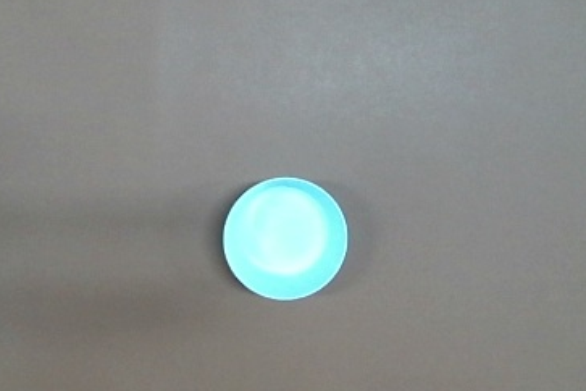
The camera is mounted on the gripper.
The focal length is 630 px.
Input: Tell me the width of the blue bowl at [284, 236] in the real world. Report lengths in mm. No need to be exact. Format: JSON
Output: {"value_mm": 120}
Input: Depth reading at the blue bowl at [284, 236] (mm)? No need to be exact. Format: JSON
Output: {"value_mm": 631}
